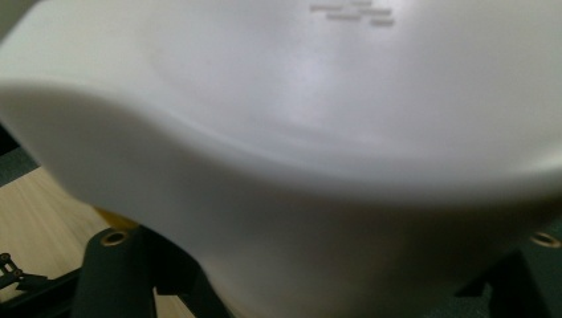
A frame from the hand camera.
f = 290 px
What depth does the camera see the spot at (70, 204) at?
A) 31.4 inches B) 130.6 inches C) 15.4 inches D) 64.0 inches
C)
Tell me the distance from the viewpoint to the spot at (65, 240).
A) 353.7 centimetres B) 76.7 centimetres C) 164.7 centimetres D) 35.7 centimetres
D)
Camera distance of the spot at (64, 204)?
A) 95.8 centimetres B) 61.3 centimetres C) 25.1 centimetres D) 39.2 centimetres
D)
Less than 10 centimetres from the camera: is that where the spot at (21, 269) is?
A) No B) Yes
A)
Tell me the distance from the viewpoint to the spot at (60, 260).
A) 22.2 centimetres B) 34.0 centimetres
B)
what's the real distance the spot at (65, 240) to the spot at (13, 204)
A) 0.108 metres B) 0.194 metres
A)
